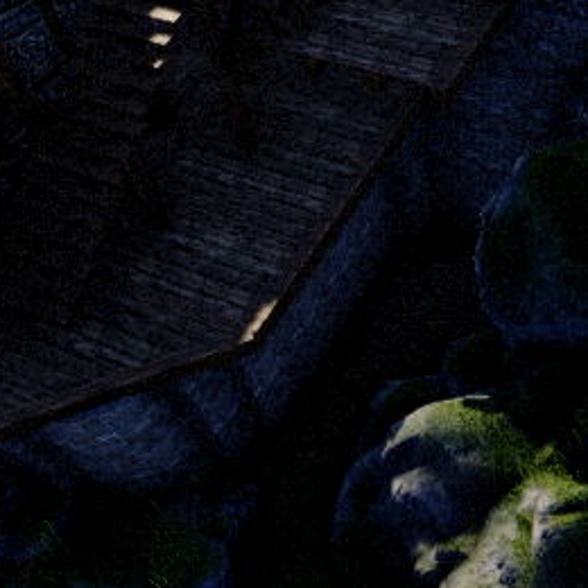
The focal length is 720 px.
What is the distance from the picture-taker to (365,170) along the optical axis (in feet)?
44.8

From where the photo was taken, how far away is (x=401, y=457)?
38.9 ft

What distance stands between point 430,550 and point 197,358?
16.3 ft

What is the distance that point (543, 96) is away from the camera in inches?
536

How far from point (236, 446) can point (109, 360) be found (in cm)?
361

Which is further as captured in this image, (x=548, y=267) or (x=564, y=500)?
(x=548, y=267)

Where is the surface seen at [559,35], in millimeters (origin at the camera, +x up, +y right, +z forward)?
(4617, 4758, 12489)

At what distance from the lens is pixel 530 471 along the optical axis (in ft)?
34.2

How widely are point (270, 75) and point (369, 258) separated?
175 inches

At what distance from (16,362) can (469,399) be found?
284 inches

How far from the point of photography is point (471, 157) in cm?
1589

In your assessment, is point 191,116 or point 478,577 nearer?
point 478,577

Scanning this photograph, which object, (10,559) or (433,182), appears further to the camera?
(433,182)

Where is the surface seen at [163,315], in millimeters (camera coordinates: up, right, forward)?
(-379, -2003, 12544)

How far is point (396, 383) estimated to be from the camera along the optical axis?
14085 mm

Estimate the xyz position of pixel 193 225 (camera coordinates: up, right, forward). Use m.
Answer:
(1.21, -1.66, 13.68)

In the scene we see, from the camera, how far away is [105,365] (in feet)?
39.9

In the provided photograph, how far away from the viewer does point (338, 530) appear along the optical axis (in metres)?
13.1

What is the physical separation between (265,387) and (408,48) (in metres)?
6.75

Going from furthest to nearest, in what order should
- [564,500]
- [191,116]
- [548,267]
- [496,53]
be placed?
[191,116], [496,53], [548,267], [564,500]

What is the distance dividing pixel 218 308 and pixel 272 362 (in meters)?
2.35

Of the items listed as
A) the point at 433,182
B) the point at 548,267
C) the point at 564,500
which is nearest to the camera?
the point at 564,500

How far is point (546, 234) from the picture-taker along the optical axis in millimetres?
10547
